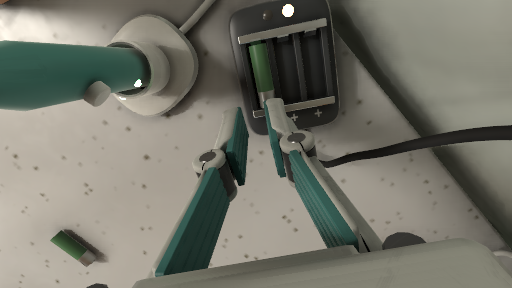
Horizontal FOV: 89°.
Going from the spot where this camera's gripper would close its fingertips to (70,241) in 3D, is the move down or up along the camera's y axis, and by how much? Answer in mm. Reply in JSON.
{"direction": "down", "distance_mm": 118}

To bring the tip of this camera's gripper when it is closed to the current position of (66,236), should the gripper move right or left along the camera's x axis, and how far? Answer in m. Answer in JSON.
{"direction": "left", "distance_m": 0.212}

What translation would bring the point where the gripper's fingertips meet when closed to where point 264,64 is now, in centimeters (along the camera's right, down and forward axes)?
(0.6, -5.3, 3.2)

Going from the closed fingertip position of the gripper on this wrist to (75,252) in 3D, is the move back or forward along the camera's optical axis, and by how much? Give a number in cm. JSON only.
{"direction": "forward", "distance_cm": 11.9}

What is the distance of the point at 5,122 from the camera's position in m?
0.260

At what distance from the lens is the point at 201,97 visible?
0.809 ft

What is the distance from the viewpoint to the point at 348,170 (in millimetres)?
265

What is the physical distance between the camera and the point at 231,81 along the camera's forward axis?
0.241 meters

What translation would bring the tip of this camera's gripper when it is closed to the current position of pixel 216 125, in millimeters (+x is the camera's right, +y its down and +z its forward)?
(-39, -9, 82)

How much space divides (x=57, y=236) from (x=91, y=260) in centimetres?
4.5

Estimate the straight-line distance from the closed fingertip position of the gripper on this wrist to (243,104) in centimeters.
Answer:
6.8

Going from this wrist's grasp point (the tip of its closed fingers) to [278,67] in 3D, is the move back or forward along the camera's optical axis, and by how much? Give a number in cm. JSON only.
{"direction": "forward", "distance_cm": 4.5}

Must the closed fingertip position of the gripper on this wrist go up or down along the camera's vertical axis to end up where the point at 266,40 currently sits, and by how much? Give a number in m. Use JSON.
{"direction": "up", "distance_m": 0.072}

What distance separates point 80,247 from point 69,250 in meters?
0.010

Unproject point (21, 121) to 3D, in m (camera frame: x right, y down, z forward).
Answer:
(-0.232, -0.022, 0.259)

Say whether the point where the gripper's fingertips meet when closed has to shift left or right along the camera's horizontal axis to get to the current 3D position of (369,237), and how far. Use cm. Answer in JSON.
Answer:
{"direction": "right", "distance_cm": 3.4}

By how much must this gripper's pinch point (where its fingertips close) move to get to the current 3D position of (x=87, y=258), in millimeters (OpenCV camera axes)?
(-190, 139, 123)

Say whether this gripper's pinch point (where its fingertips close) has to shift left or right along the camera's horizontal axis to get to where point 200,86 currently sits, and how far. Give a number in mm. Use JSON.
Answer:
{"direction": "left", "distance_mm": 52}

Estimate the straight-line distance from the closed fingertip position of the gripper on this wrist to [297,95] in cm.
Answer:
7.0
